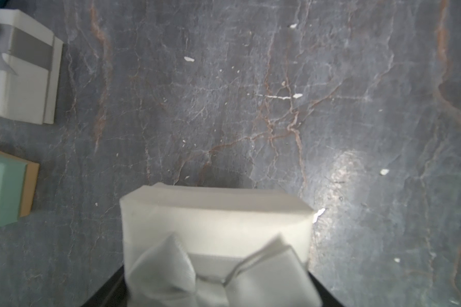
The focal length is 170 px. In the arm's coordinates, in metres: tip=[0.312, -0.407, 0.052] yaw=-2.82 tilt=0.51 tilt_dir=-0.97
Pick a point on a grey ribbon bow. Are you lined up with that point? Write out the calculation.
Grey ribbon bow: pixel (269, 281)
Where the gripper would land: (213, 252)
Offset right in the image ≈ 0.024 m
Offset up in the image ≈ 0.009 m (measured in the arm's xy plane; from this camera angle, the point appears below the landing spot)
Image right, in the arm's axes = (cos(yaw), sin(yaw)) = (cos(-2.82), sin(-2.82)) = (-0.949, -0.316)
Image up, in the arm's axes = (-sin(yaw), cos(yaw)) = (0.316, -0.949)
Move = offset right × image right + offset up × image up = 0.024 × (-0.949, -0.316) + 0.009 × (0.316, -0.949) = (-0.020, -0.016) m
New position = tip + move = (0.312, -0.407) + (-0.020, -0.016) = (0.292, -0.423) m
Length of the move = √((-0.020)² + (-0.016)²) = 0.026 m
Lined up (within 0.02 m)? 0.026 ≥ 0.02, so no
